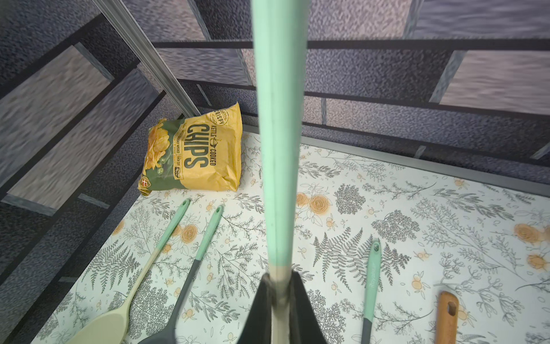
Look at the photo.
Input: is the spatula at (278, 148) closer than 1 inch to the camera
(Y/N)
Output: N
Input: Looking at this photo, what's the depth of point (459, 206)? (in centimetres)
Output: About 33.5 centimetres from the camera.
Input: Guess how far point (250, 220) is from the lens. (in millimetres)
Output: The depth is 410 millimetres.
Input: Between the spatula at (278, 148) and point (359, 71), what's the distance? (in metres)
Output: About 0.344 metres.
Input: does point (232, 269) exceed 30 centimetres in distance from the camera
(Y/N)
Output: Y
